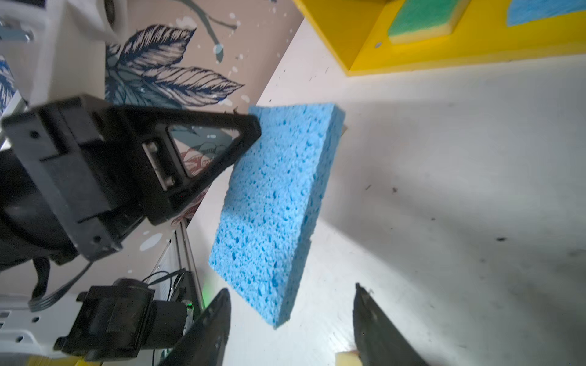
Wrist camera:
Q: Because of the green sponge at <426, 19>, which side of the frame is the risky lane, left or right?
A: Right.
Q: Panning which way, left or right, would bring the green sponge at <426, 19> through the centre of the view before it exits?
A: Right.
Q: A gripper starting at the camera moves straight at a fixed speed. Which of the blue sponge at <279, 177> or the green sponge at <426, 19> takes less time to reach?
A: The blue sponge.
